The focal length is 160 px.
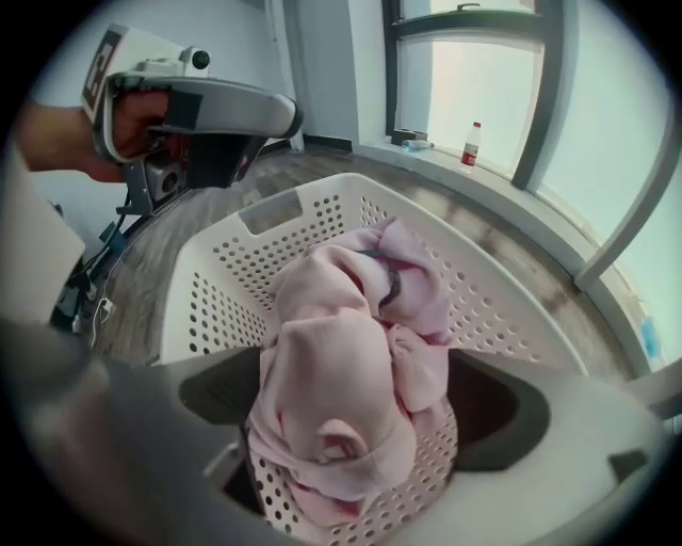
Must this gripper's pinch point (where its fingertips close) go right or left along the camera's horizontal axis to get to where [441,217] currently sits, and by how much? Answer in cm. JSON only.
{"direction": "right", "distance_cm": 34.2}

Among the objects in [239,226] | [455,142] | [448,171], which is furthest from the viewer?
[455,142]

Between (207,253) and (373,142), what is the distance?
3.978 feet

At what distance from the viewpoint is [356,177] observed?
0.204 meters

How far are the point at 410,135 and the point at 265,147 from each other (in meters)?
1.494

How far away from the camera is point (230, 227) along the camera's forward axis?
0.179m

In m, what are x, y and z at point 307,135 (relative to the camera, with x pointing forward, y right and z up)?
(1.412, -0.400, 1.477)

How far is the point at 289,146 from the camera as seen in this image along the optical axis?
1490 mm

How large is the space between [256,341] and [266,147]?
199.3 centimetres

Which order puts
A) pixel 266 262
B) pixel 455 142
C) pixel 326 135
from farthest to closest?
pixel 326 135 > pixel 455 142 > pixel 266 262

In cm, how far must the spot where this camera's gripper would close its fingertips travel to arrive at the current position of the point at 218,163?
18.2

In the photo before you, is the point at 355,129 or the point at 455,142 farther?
the point at 355,129

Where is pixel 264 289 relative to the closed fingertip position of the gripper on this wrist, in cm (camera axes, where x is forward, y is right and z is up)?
(15.1, -12.8, 2.4)

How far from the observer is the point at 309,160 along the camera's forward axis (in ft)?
3.334

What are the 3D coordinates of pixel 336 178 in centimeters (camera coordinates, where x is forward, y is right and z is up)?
(21.1, -1.2, 13.4)

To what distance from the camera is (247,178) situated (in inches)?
38.25

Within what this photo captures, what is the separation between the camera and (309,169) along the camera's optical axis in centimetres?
89.3

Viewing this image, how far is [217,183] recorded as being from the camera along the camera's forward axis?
0.399ft

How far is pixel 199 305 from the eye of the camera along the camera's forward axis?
14.0cm

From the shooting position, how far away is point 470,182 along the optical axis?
0.522m

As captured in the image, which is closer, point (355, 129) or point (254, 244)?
point (254, 244)

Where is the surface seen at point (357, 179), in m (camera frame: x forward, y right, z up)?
(0.205, 0.018, 0.129)

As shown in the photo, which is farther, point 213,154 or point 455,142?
point 455,142

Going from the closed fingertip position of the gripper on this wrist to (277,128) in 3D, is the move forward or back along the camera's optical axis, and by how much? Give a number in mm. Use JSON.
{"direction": "back", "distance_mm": 32}

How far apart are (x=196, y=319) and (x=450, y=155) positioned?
4.098 ft

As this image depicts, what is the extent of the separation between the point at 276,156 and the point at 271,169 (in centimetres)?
44.3

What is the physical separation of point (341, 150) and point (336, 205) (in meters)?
1.227
